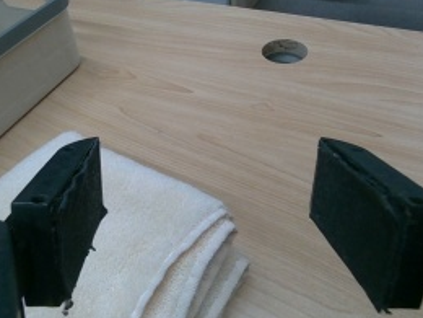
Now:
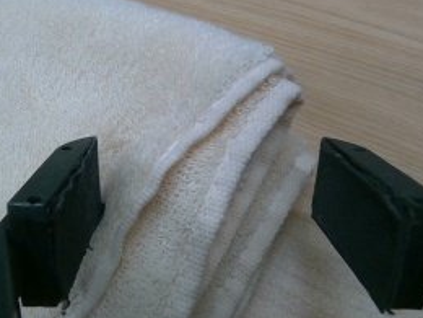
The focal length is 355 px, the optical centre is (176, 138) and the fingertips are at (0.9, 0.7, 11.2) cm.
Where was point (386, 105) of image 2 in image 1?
[294, 227]
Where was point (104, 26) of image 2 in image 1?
[132, 185]
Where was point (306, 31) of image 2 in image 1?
[250, 176]
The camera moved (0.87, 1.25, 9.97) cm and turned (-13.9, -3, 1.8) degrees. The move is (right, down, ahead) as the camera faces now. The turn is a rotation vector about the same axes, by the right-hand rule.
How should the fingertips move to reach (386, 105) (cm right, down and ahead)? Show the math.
Match in image 1: (294, 227)
Lens distortion: small
Corrected for the turn = (294, 227) rotated by (13.9, 3, -1.8) degrees = (313, 136)
Disparity in x = 313 - 386 = -73 px
Pixels from centre = 313 - 176 = 137 px
Depth = (focal length * move right - pixels from centre * move ahead) / disparity = (355 * 0.87 - 137 * 9.97) / (-73) = (308.85 - 1365.89) / (-73) = -1057.04 / (-73) = 14.5 cm
Right of the camera = (x - centre x) * depth / focal length = (386 - 176) * 14.5 / 355 = 8.6 cm
Down from the camera = (y - centre y) * depth / focal length = (105 - 138) * 14.5 / 355 = -1.3 cm
Offset = (right, down, depth) - fingertips = (8.6, -1.3, 14.5) - (0.9, 0.7, 11.2) = (7.7, -2.0, 3.3) cm
Would closing now pinch that exact spot? no
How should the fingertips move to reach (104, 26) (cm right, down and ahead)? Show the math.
Match in image 1: (132, 185)
Lens distortion: small
Corrected for the turn = (132, 185) rotated by (13.9, 3, -1.8) degrees = (151, 99)
Disparity in y = 99 - 26 = 73 px
Pixels from centre = 99 - 138 = -39 px
Depth = (focal length * move down - pixels from centre * move ahead) / disparity = (355 * 1.25 - (-39) * 9.97) / 73 = (443.75 - (-388.83)) / 73 = 832.58 / 73 = 11.4 cm
Right of the camera = (x - centre x) * depth / focal length = (104 - 176) * 11.4 / 355 = -2.3 cm
Down from the camera = (y - centre y) * depth / focal length = (26 - 138) * 11.4 / 355 = -3.6 cm
Offset = (right, down, depth) - fingertips = (-2.3, -3.6, 11.4) - (0.9, 0.7, 11.2) = (-3.2, -4.3, 0.2) cm
Would closing now pinch that exact spot? no
